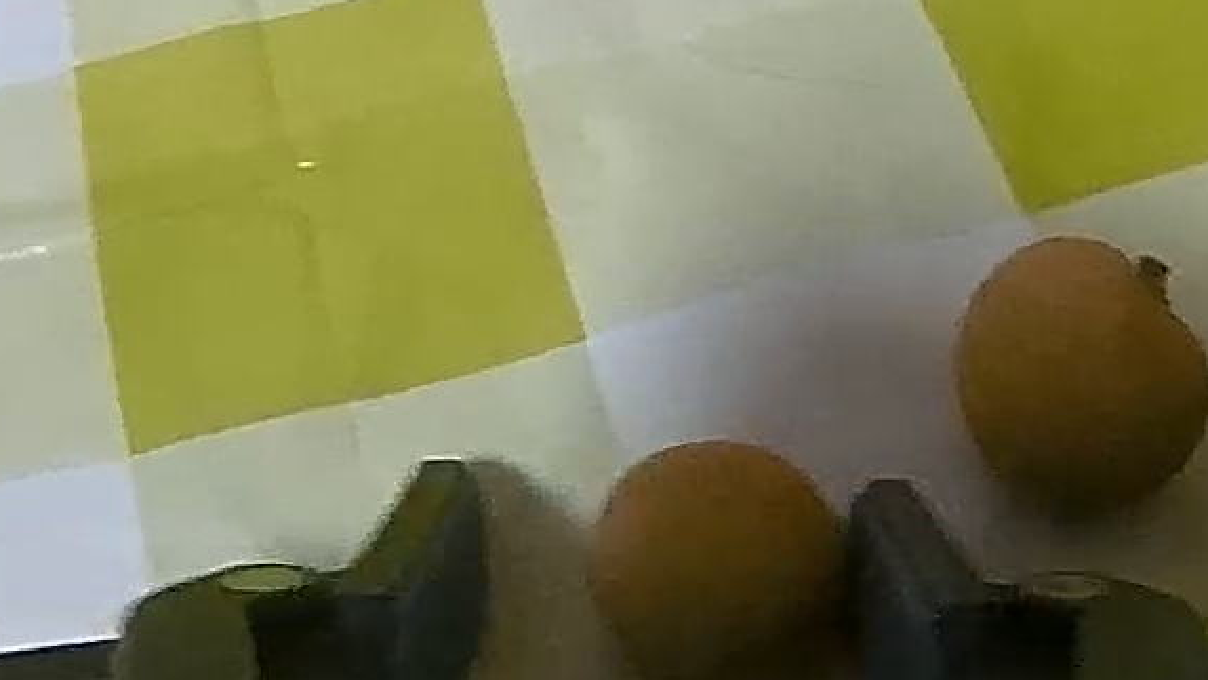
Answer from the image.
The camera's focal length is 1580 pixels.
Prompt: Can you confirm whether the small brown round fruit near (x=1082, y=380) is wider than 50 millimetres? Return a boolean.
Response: false

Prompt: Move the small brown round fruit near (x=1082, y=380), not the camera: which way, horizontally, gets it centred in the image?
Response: left

